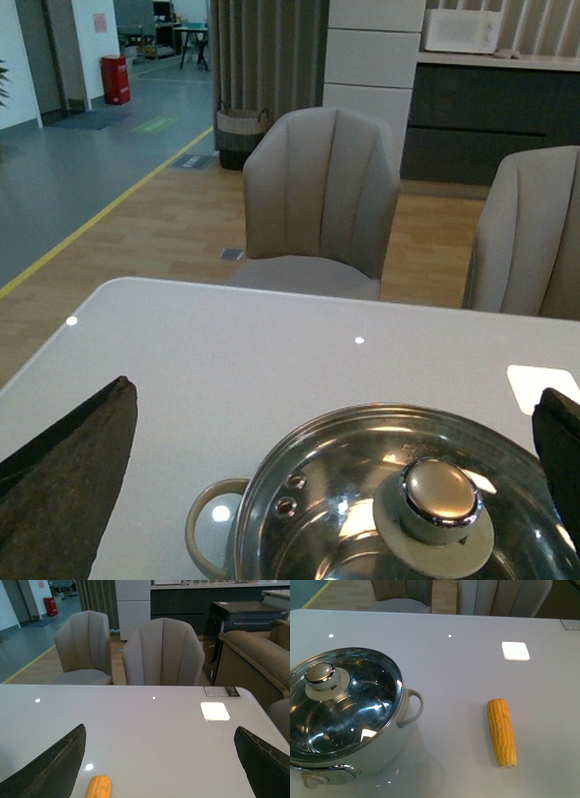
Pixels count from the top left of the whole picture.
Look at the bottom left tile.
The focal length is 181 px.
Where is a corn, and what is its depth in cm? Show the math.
Pixel: (98, 786)
Opposite edges: (87, 786), (111, 786)
Span in pixels = 111 − 87 = 24 px
Actual span ≈ 4.9 cm
Distance from the camera = focal length × actual span / span in pixels = 181 × 4.9 / 24 = 37.0 cm
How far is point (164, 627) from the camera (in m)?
0.995
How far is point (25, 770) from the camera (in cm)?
6.6
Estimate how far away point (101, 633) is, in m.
1.157
